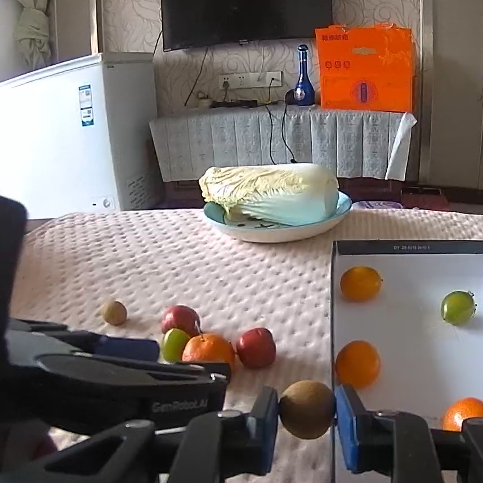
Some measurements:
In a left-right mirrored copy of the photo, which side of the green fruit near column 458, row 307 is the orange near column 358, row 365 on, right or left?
right
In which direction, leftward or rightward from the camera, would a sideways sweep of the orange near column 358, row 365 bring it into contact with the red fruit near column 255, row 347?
leftward
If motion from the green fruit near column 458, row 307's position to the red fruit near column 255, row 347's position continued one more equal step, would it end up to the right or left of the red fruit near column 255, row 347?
left
